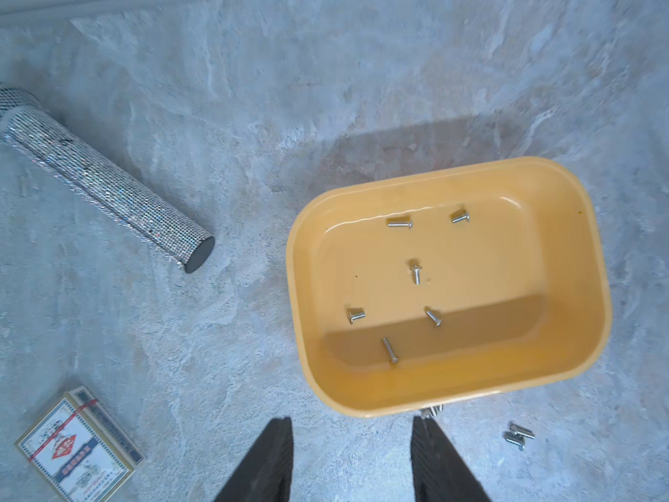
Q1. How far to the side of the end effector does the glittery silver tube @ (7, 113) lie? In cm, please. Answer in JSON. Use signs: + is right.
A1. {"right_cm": -28.3}

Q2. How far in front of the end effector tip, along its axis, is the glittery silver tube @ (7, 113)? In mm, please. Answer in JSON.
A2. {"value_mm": 218}

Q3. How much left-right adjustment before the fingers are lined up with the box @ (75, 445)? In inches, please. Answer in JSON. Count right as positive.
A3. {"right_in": -9.3}

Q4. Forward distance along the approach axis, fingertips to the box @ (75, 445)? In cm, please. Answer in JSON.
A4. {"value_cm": 11.0}

